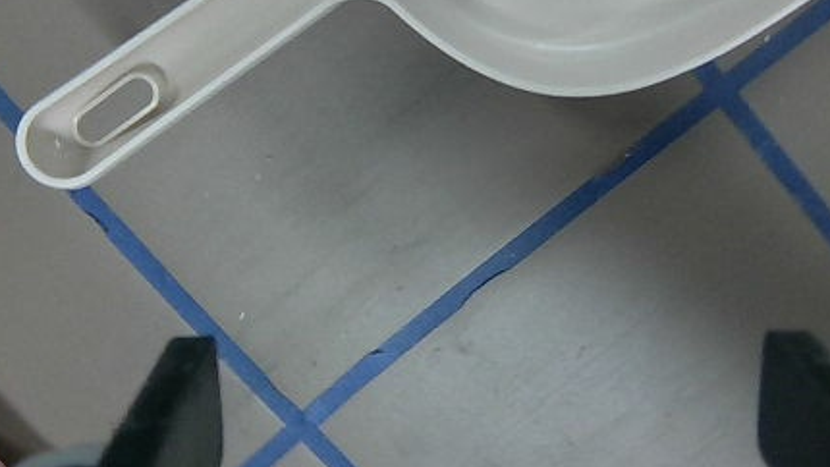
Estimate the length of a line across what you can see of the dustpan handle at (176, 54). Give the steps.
True span ≈ 3.0 cm
Edge pixels: (155, 24), (207, 97)
Span in the image = sqrt((207 - 155)^2 + (97 - 24)^2) = 90 px
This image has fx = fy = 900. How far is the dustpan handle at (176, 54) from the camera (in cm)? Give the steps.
Depth = focal length * true span / span in the image = 900 * 3.0 / 90 = 30.0 cm
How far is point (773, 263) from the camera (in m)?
0.391
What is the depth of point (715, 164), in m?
0.384
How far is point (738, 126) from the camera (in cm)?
38.1
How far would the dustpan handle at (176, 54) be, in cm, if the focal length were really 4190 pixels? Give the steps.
Depth = focal length * true span / span in the image = 4190 * 3.0 / 90 = 139.7 cm
